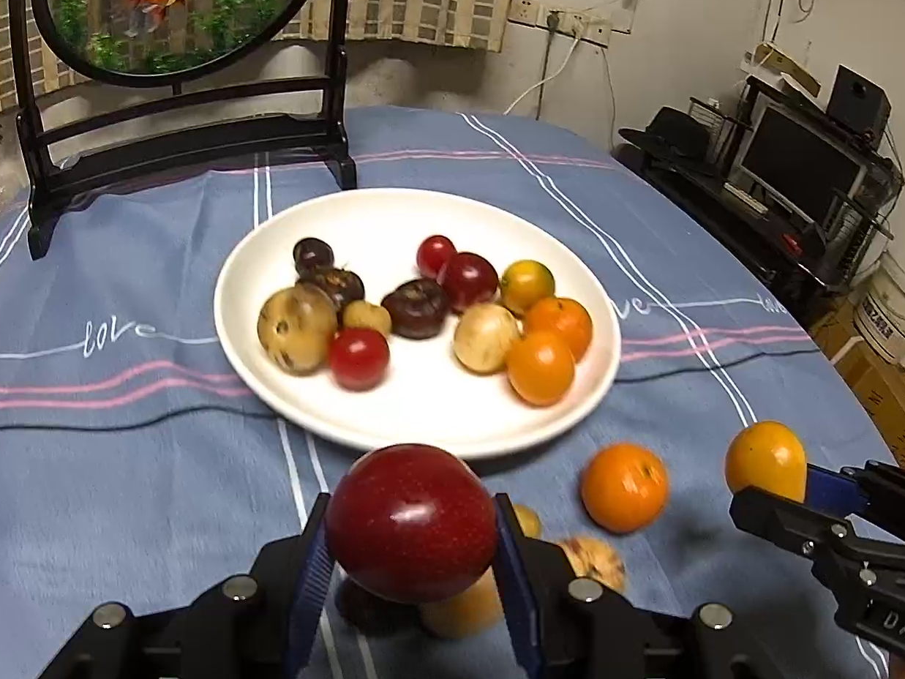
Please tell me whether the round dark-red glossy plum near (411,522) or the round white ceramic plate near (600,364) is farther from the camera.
the round white ceramic plate
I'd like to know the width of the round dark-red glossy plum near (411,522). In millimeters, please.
approx. 39 millimeters
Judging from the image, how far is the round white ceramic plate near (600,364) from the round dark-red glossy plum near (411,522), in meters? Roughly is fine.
approx. 0.20 meters
